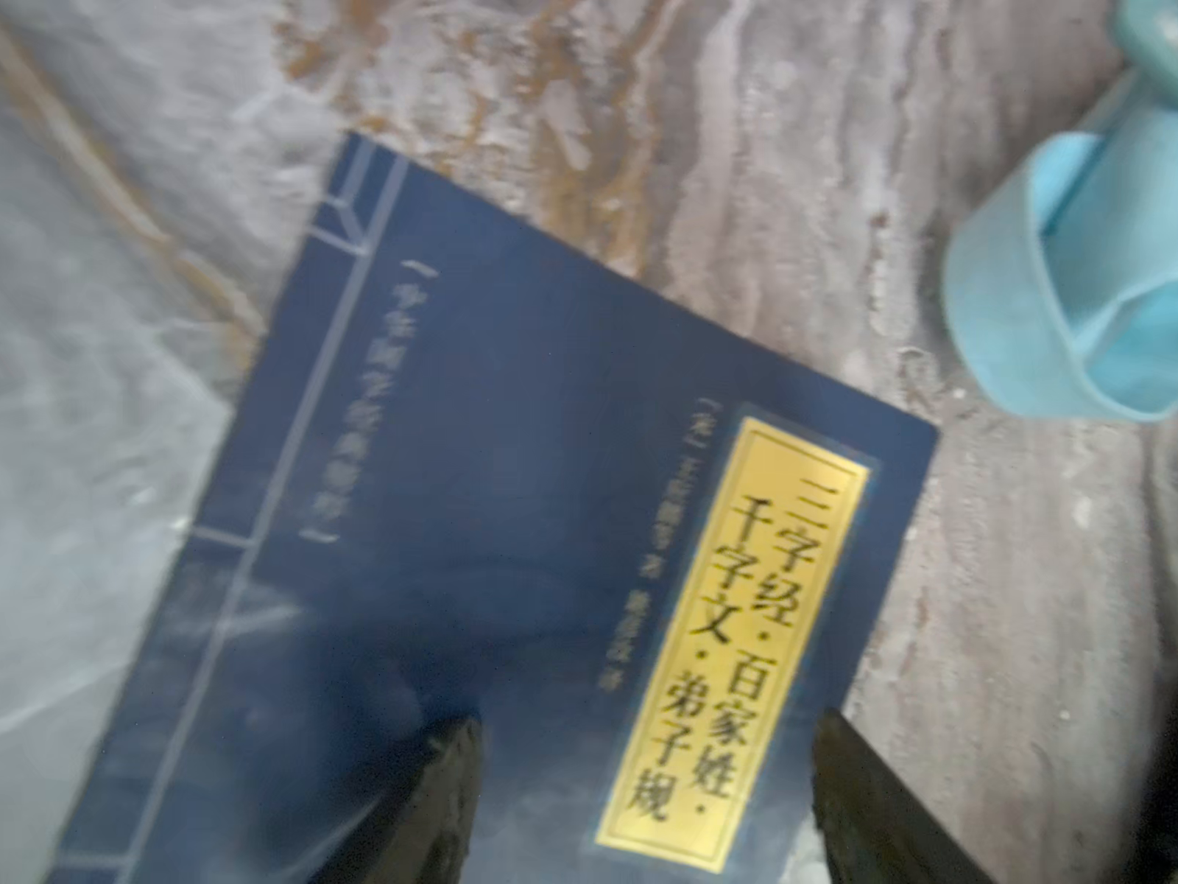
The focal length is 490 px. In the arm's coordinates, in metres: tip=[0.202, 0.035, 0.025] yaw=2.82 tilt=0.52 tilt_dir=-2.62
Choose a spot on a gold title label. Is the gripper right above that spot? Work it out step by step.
Gold title label: pixel (735, 649)
Going straight down, the gripper lands at: (623, 710)
Offset right in the image ≈ 0.024 m
Offset up in the image ≈ 0.009 m
Image right, in the arm's axes = (cos(yaw), sin(yaw)) = (cos(2.82), sin(2.82)) = (-0.949, 0.316)
Image up, in the arm's axes = (-sin(yaw), cos(yaw)) = (-0.316, -0.949)
Move = offset right × image right + offset up × image up = 0.024 × (-0.949, 0.316) + 0.009 × (-0.316, -0.949) = (-0.026, -0.001) m
New position = tip + move = (0.202, 0.035) + (-0.026, -0.001) = (0.176, 0.034) m
Distance to move = √((-0.026)² + (-0.001)²) = 0.026 m
Lined up (within 0.02 m)? 0.026 ≥ 0.02, so no
